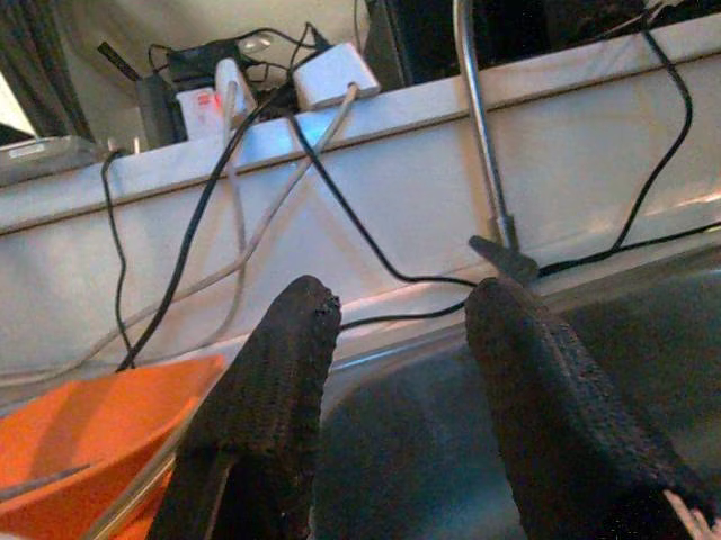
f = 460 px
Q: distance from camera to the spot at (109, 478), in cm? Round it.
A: 20 cm.
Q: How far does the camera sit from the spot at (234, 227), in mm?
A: 440 mm.
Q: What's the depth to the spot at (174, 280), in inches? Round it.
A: 15 in.
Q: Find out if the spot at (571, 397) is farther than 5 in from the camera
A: No.
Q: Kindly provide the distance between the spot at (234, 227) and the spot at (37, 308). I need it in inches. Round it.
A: 8 in.
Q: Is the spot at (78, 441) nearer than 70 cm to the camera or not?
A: Yes.
